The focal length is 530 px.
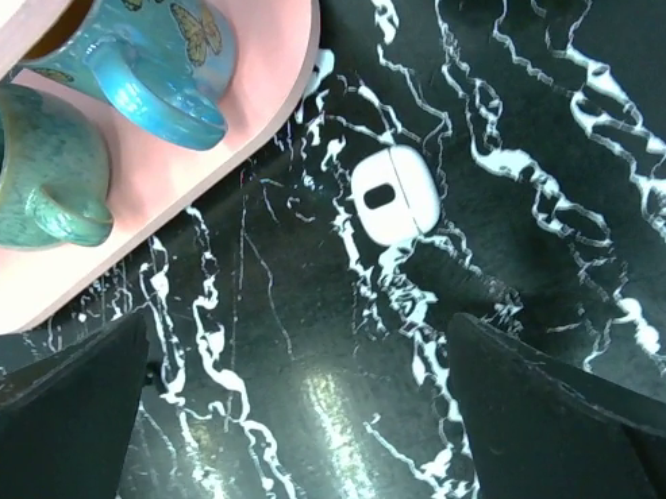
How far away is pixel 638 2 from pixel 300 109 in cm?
19.4

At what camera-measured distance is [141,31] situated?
0.836 ft

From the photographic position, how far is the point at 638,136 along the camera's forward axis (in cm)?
28.0

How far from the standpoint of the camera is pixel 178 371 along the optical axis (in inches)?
14.45

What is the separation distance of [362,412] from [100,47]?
244 millimetres

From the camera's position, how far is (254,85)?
0.328 m

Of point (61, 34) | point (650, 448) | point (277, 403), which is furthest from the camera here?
point (277, 403)

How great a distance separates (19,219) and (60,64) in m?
0.108

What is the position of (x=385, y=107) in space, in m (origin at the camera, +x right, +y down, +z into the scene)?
(0.032, -0.087, 0.328)

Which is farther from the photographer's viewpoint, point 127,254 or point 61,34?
point 127,254

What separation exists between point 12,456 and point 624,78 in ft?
1.024

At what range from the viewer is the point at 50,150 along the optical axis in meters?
0.303

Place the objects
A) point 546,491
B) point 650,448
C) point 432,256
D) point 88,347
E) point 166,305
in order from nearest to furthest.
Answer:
point 650,448
point 546,491
point 88,347
point 432,256
point 166,305

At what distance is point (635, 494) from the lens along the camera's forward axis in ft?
0.217

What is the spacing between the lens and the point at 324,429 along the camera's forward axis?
32.7 centimetres

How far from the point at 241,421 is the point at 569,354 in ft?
0.671

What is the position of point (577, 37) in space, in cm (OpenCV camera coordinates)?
(13.2, -11.5, 29.3)

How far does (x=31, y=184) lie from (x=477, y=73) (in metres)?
0.265

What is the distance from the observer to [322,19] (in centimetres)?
34.7

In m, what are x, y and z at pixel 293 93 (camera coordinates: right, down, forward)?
(-0.024, -0.096, 0.325)

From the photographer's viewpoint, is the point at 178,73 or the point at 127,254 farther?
the point at 127,254

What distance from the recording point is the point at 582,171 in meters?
0.288

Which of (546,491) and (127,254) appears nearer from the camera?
(546,491)
